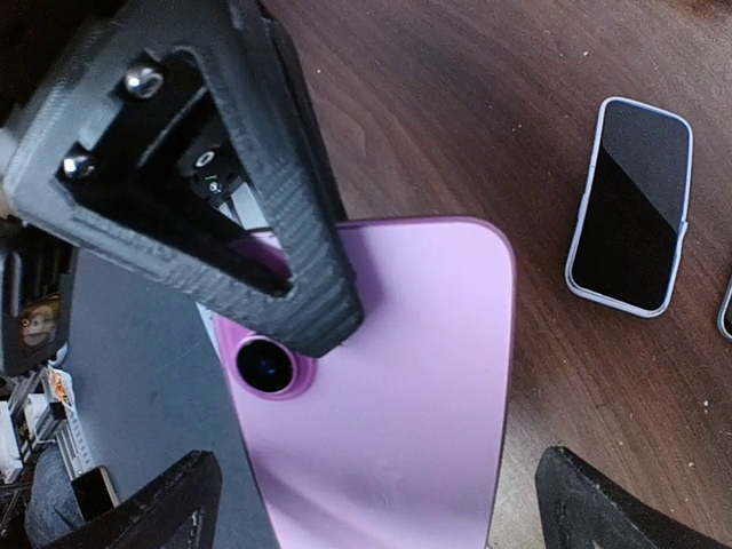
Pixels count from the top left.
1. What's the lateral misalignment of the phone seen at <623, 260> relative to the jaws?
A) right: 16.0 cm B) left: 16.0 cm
A
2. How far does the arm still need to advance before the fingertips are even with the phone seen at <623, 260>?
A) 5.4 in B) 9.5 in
A
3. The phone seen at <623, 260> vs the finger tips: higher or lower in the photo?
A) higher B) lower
A
